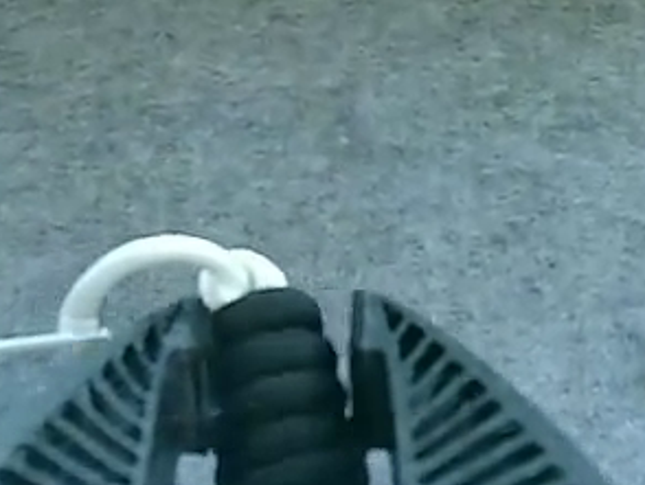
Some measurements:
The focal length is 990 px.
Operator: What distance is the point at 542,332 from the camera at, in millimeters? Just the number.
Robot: 291
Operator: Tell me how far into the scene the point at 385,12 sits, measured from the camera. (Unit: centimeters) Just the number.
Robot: 38.1
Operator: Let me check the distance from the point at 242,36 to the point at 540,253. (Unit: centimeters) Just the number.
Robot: 14.1
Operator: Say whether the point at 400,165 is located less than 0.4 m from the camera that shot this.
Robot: yes
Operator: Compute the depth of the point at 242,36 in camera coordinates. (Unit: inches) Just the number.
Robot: 14.5
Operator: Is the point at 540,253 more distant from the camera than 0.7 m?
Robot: no
